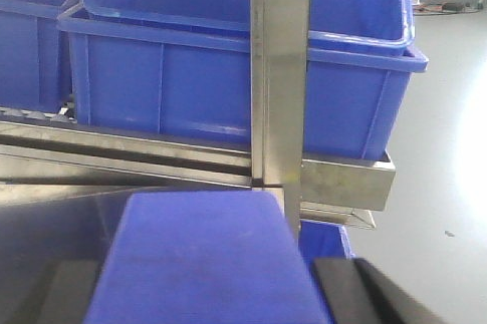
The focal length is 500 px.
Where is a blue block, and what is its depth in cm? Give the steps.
Pixel: (209, 322)
Edges: (91, 303), (323, 303)
Apparent span = 323 − 91 = 232 px
Physical span ≈ 3.9 cm
Depth = focal length × physical span / apparent span = 500 × 3.9 / 232 = 8.4 cm
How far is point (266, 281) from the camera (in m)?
0.089
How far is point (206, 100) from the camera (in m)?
0.680
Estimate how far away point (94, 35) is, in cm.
64.4
